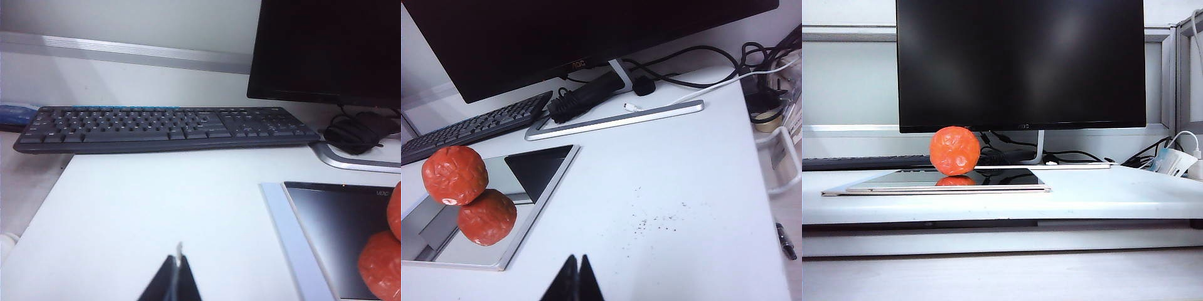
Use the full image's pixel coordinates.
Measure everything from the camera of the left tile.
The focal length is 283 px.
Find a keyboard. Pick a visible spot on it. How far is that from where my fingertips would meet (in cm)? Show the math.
Where the fingertips would meet: pixel (178, 265), depth ≈ 9.5 cm
Keyboard: pixel (163, 125), depth ≈ 43.3 cm
Forward = object depth - fingertip depth = 43.3 - 9.5 = 33.8 cm
Right of the fingertips ≈ -5.5 cm
Down from the fingertips ≈ -7.7 cm
Total distance = √(forward² + right² + down²) = √(33.8² + (-5.5)² + (-7.7)²) = 35.1 cm
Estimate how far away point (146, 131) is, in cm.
40.9
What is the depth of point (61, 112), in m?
0.46
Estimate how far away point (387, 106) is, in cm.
43.4
